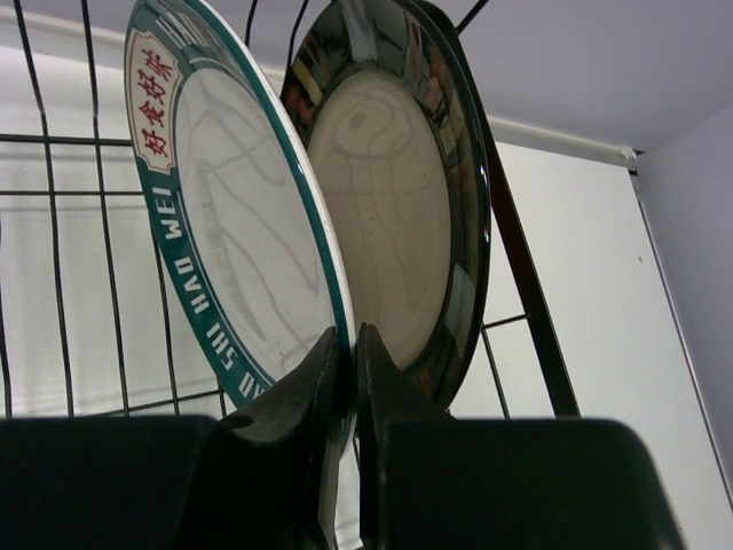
<question>ok so point <139, 303> and the white teal-striped plate near <229, 229>, which one is further away from the camera in this shot</question>
<answer>point <139, 303></answer>
<question>i need the depth for point <498, 125>
Answer in cm. A rough figure will do. Number only.</question>
<answer>51</answer>
<question>i need the depth for the black-rimmed plate near <391, 196>
Answer in cm. A rough figure will do. Number only.</question>
<answer>19</answer>
<question>Quick check: how far is the white teal-striped plate near <229, 229> from point <498, 125>? Answer in cm. A rough figure will do. Number only.</question>
<answer>41</answer>
